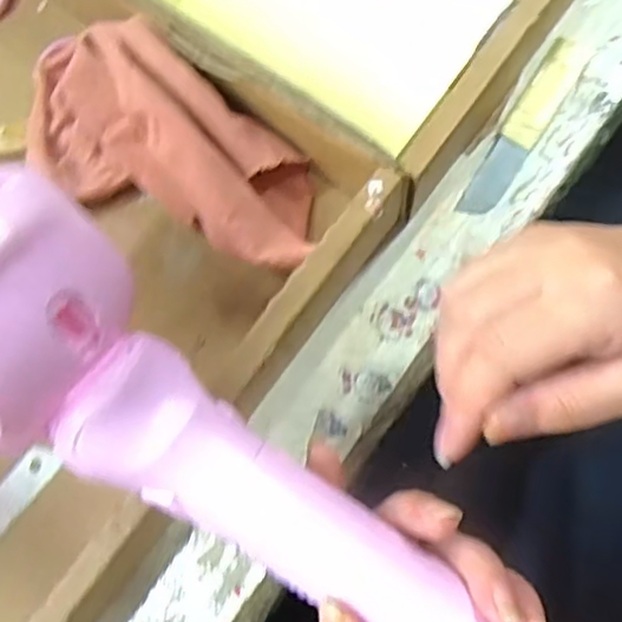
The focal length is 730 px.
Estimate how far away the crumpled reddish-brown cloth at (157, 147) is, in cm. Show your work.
Endpoints: (42, 53), (296, 266)
Physical size ≈ 15.4 cm
Size in pixels = sqrt((296 - 42)^2 + (266 - 53)^2) = 331 px
Distance from the camera = focal length * physical size / size in pixels = 730 * 15.4 / 331 = 34.0 cm
